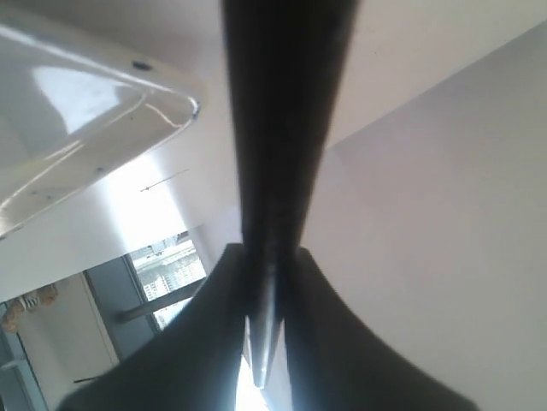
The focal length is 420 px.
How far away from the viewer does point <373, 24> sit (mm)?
206 mm.

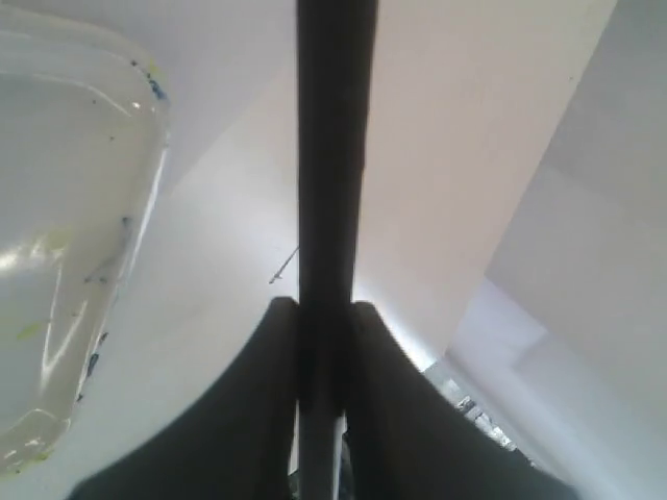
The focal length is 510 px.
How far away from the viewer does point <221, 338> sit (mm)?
282 mm.

